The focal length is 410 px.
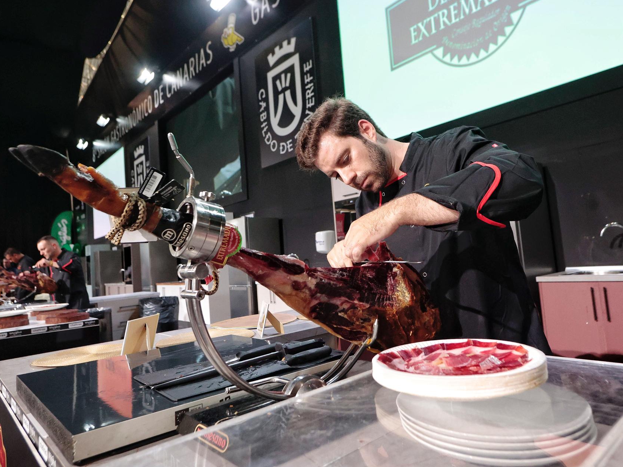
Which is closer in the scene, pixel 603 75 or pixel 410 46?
pixel 603 75

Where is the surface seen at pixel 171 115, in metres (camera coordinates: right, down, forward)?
(-2.41, -2.03, 7.13)

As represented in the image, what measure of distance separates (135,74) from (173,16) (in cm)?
208

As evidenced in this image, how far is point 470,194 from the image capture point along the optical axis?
820 mm

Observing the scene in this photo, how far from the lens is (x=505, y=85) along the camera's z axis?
2.67 meters

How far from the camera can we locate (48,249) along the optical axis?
5111 mm

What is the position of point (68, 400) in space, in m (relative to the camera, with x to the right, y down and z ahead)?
(-0.45, 0.31, 0.78)

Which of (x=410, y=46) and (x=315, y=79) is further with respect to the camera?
(x=315, y=79)

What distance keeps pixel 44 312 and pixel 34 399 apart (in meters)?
2.37

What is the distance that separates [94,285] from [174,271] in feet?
12.0

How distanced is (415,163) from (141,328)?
0.98m

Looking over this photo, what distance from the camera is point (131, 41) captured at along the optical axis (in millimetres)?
6848

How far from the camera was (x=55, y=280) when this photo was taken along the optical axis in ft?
15.0

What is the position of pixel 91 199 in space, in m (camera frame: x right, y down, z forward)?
(-0.30, -0.05, 0.58)

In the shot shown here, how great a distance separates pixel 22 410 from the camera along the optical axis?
35.9 inches

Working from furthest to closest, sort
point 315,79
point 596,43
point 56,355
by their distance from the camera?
1. point 315,79
2. point 596,43
3. point 56,355

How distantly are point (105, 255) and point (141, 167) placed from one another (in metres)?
2.50

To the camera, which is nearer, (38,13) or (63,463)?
(63,463)

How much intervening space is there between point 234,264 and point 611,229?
2.62 meters

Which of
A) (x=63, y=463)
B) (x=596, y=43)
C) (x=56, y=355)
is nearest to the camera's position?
(x=63, y=463)

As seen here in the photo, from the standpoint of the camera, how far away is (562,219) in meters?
2.67

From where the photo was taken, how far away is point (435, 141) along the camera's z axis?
1309mm

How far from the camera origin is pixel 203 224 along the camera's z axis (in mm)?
627
